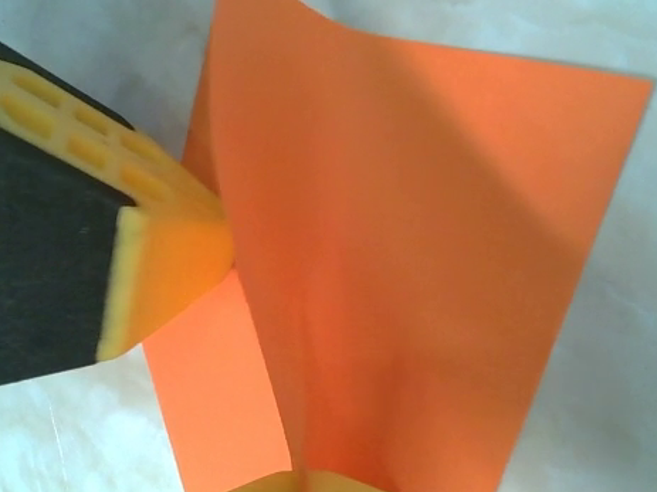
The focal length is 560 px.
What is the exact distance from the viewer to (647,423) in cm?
10.2

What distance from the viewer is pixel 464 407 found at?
0.115m

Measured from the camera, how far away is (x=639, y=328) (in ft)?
0.338

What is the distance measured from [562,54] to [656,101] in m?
0.018

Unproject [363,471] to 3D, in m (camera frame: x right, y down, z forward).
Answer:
(0.008, 0.051, 0.123)

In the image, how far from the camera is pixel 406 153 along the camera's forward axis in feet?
0.394

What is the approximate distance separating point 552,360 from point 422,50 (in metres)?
0.068

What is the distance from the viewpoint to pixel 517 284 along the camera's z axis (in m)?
0.111

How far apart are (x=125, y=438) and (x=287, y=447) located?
0.172 ft

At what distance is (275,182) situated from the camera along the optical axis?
0.434ft

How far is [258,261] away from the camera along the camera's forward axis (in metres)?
0.134

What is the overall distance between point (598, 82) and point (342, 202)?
0.054 metres

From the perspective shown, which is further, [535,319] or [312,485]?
[535,319]

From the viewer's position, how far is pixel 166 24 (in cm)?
14.5

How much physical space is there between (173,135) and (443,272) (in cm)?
7.7

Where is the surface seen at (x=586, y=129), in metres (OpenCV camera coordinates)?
(0.048, -0.021, 0.107)

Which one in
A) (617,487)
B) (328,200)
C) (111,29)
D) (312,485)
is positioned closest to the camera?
(312,485)

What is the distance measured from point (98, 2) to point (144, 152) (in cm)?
5.9

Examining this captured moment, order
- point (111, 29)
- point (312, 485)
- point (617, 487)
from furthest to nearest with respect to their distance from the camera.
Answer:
point (111, 29) → point (617, 487) → point (312, 485)

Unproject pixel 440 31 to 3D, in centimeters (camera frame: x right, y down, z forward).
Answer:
(2.3, -4.3, 11.8)

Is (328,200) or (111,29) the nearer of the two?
(328,200)

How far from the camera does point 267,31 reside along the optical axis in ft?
0.437

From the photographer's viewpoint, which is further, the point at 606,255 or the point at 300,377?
the point at 300,377
